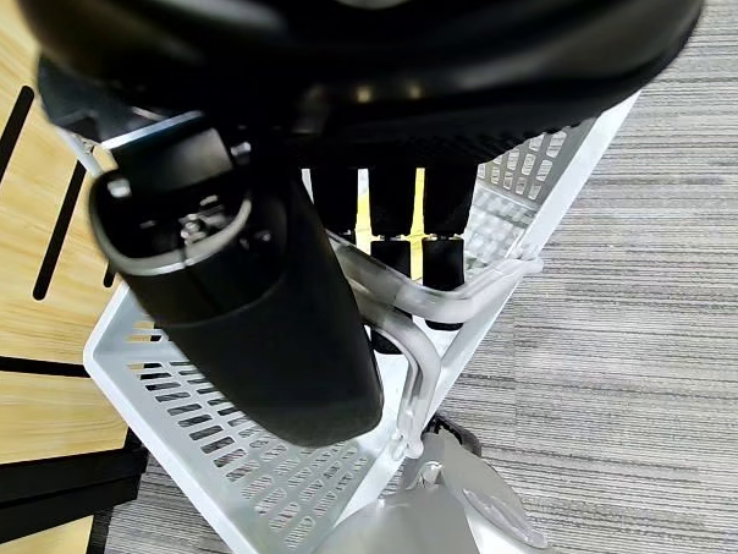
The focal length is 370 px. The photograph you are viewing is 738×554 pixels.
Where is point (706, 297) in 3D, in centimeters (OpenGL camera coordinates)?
(52.6, -3.3, -57.8)

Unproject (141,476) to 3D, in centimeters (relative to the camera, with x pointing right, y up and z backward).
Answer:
(-39.9, -34.9, -63.5)

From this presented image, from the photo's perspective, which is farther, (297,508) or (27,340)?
(27,340)

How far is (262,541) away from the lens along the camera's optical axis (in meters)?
0.242

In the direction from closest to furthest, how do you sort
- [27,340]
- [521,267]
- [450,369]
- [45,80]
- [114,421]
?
[45,80], [521,267], [450,369], [27,340], [114,421]

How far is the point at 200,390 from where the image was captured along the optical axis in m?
0.341

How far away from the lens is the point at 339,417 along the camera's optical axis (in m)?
0.088

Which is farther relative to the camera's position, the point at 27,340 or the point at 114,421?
the point at 114,421

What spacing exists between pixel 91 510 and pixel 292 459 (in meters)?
0.450

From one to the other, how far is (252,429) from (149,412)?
0.274 ft

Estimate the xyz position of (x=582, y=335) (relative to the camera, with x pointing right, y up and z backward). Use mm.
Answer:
(340, -94, -592)

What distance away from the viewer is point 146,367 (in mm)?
333

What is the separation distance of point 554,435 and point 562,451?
2.3cm

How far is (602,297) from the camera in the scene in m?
0.604

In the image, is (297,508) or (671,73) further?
(671,73)

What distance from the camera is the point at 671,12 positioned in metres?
0.045

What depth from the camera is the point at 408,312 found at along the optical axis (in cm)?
10.3

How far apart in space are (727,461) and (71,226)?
970mm

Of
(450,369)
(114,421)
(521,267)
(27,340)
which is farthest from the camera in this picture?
(114,421)

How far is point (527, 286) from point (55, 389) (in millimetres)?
713

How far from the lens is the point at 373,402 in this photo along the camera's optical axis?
9.4 cm

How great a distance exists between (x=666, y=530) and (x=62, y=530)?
2.737ft

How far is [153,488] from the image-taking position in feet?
2.062
